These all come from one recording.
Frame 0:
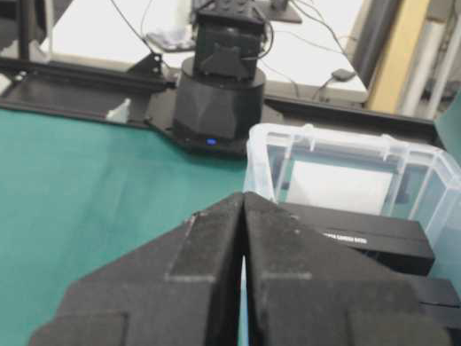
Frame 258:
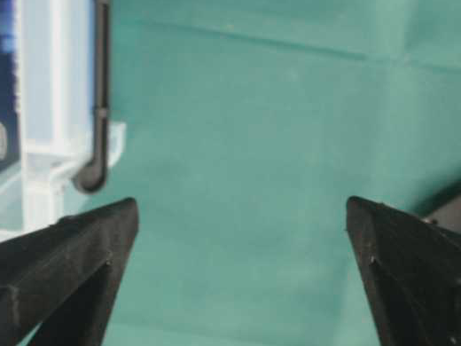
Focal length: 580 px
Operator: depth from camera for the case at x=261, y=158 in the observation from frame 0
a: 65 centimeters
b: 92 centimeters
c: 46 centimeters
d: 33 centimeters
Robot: c
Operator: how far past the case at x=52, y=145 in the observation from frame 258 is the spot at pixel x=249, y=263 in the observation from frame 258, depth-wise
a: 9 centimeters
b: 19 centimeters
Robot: b
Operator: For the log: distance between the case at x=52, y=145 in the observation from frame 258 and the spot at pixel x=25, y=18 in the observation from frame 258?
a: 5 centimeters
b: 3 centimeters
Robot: a
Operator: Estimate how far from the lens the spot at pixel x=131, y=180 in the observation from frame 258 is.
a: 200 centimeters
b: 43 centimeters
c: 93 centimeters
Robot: b
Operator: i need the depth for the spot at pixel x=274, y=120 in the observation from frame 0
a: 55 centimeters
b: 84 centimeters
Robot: b
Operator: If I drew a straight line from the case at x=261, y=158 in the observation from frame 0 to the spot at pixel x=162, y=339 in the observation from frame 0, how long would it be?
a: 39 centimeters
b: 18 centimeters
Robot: a
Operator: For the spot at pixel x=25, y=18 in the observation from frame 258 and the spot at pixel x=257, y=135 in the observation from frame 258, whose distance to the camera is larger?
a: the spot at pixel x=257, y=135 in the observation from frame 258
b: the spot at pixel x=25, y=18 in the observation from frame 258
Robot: a
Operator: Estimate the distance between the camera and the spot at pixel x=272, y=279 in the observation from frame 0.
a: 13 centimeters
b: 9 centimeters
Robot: b
